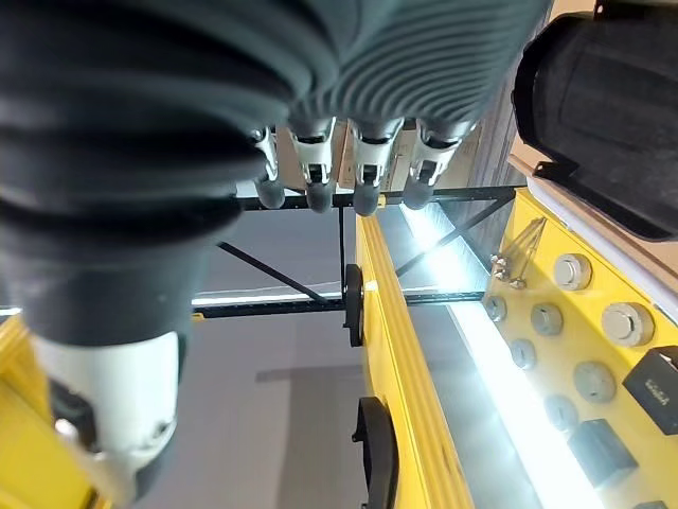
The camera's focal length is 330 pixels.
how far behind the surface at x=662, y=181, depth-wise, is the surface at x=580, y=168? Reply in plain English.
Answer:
That's about 8 cm.
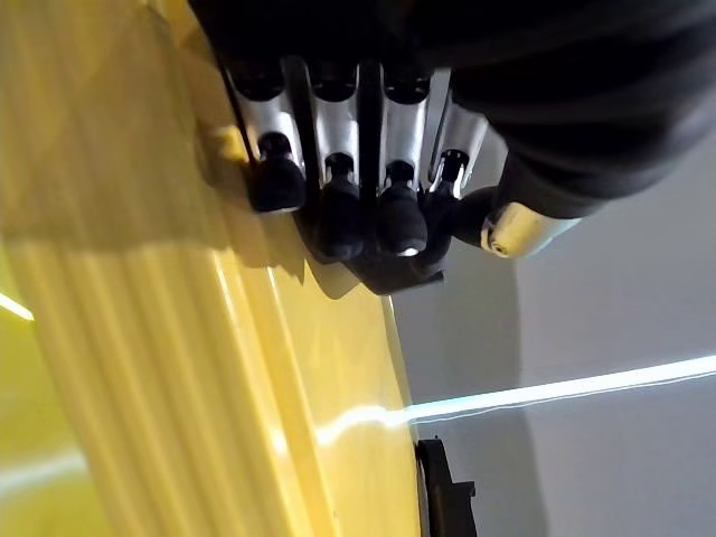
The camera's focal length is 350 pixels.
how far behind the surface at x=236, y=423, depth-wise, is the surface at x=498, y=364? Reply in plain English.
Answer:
That's about 69 cm.
